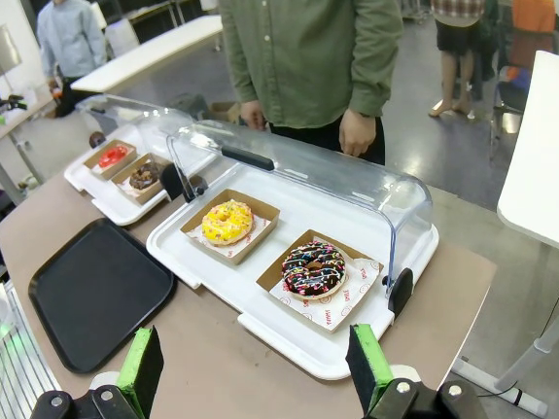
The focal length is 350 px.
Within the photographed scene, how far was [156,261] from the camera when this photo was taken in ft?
2.051

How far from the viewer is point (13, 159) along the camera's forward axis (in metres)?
3.028

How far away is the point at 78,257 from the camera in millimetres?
682

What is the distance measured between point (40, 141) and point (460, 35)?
14.200 ft

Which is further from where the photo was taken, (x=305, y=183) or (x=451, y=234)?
(x=451, y=234)

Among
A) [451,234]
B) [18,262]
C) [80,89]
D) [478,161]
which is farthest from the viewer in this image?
[478,161]

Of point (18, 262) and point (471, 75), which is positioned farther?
point (471, 75)

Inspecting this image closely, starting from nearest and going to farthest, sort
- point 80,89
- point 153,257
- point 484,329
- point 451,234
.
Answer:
point 153,257 < point 484,329 < point 451,234 < point 80,89

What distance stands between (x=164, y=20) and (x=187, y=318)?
488.4 cm

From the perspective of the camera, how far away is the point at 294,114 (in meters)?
0.836

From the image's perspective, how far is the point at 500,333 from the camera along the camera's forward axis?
109.1 centimetres

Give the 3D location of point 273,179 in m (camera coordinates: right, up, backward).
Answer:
(-0.012, 0.063, -0.734)

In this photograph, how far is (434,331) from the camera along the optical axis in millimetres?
430

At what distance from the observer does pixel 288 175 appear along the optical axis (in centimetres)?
43.1

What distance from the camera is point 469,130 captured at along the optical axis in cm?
219.1

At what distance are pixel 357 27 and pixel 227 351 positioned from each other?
0.649 m

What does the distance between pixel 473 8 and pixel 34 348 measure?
2.623 metres

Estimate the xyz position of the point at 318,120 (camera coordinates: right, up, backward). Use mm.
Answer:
(95, 219, -837)

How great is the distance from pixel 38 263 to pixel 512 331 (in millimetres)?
1558

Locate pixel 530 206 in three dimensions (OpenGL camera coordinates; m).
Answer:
(0.479, 0.010, -0.553)

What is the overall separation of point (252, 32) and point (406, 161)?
1.587 m

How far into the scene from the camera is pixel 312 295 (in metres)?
0.484

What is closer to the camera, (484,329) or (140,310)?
(140,310)
